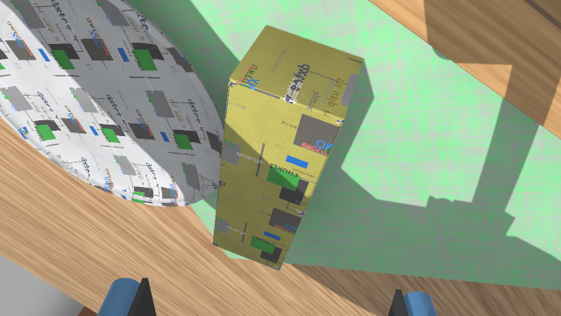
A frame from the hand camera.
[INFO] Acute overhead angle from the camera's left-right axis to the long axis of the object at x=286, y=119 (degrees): 79°
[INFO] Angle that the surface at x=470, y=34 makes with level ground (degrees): 0°
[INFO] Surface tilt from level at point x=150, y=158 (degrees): 0°
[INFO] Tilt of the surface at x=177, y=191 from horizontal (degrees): 27°
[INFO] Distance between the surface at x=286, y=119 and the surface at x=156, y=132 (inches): 5 inches
